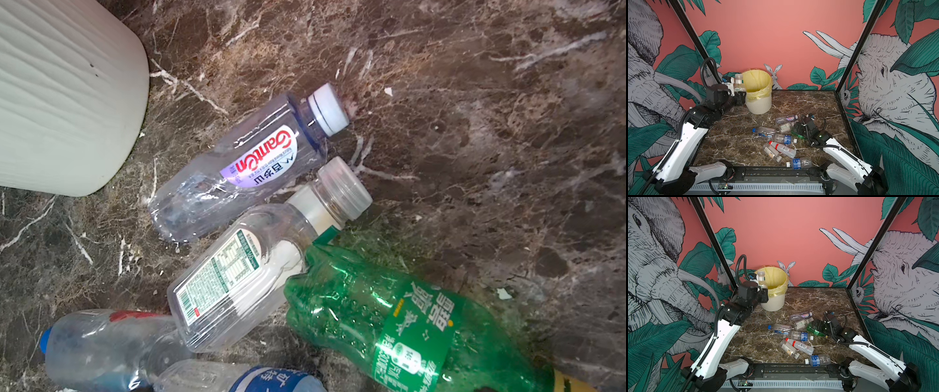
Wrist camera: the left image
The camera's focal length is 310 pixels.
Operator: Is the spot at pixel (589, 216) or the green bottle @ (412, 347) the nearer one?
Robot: The green bottle @ (412, 347) is closer to the camera.
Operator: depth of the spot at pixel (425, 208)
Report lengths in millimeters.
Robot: Looks like 222 mm.
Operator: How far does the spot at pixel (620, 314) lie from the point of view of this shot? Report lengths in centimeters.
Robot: Estimated at 16.6 cm.
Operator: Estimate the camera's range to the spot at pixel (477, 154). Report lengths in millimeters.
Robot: Around 215 mm.
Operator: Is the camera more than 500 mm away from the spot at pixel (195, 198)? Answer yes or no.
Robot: No
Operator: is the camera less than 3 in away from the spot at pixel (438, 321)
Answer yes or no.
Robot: No
